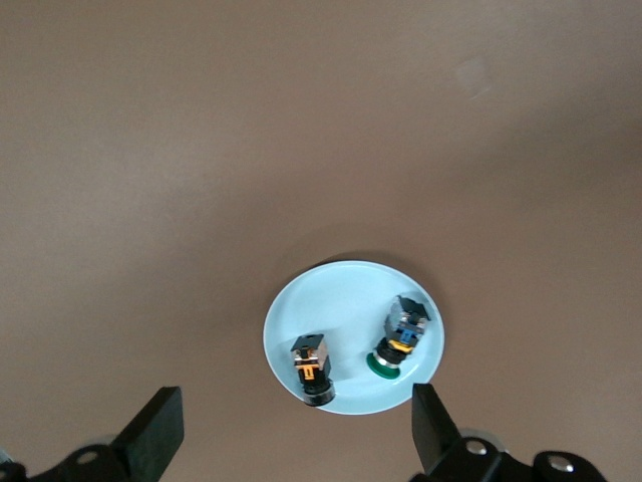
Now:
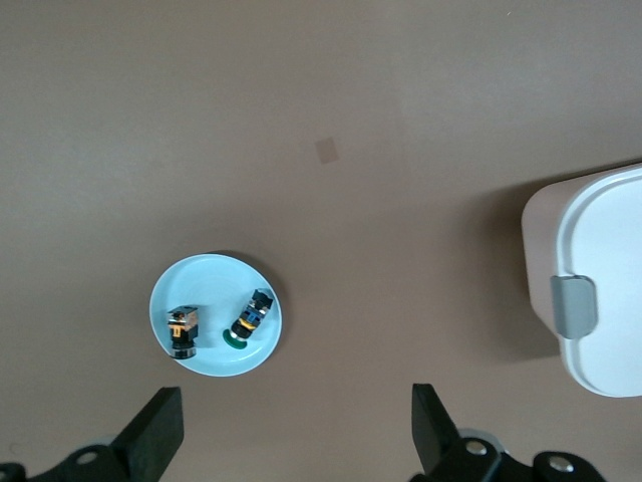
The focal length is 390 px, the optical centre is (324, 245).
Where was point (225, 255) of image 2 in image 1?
[350, 260]
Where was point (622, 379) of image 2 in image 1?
out of view
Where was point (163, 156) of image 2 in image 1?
[239, 141]
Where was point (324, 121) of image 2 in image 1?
[467, 30]
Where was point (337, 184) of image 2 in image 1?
[497, 123]
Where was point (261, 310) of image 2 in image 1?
[418, 324]
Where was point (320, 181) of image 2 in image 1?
[471, 125]
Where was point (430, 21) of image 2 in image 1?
out of view
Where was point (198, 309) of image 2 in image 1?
[324, 336]
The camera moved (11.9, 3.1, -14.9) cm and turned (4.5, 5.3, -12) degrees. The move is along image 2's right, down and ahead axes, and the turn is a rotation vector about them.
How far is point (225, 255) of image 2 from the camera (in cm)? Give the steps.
Match in image 1: (350, 260)
Lens distortion: small
Corrected for the turn = (350, 260) rotated by (-4.5, -5.3, 12) degrees = (307, 292)
Parallax in x = 307 - 225 = 82 px
Pixels from centre = 307 - 324 = -17 px
Depth = (focal length × move right - pixels from centre × move ahead) / parallax = (390 × 11.9 - (-17) × (-14.9)) / 82 = (4641 - 253.3) / 82 = 4387.7 / 82 = 53.5 cm
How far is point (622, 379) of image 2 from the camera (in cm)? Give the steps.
Match in image 1: out of view, so can't triangulate
Depth by eye ≈ 39.2 cm
